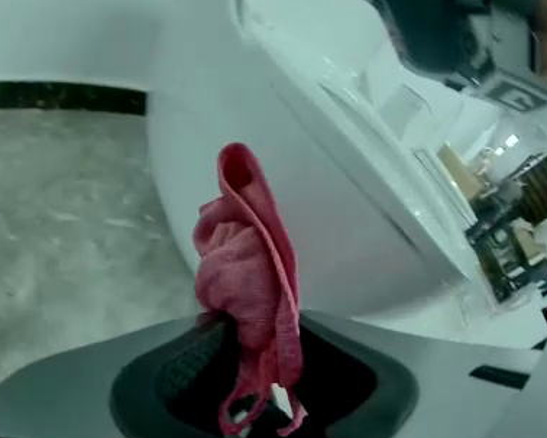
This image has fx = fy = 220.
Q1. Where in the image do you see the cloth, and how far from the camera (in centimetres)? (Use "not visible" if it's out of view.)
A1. <246, 275>, 9 centimeters

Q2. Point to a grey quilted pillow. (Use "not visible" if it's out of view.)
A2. not visible

